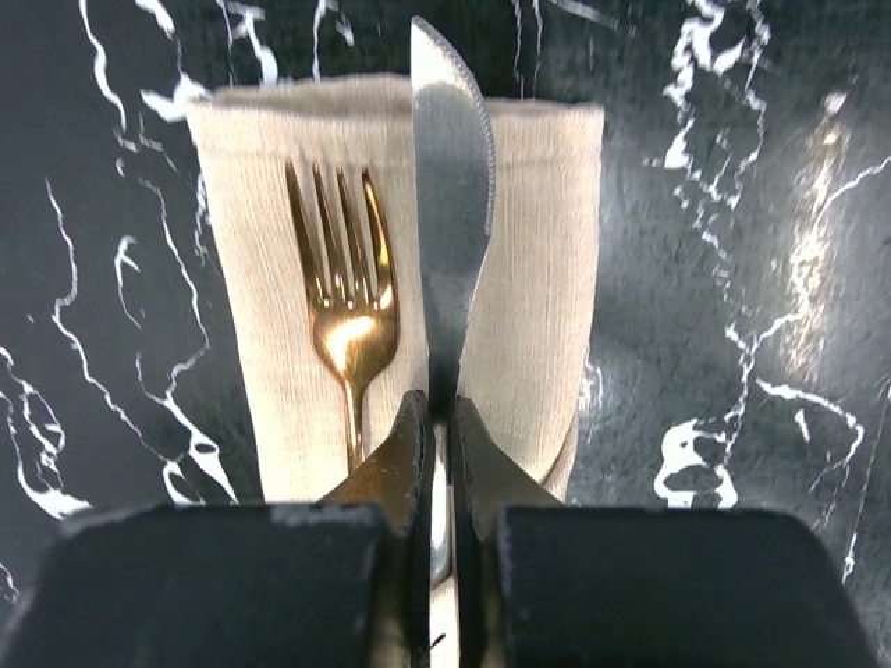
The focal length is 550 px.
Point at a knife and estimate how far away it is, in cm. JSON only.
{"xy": [450, 118], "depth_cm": 11.2}
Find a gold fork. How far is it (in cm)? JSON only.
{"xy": [354, 320], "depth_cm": 13.9}
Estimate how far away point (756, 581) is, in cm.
3.1
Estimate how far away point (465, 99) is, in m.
0.111
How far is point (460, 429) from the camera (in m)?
0.117
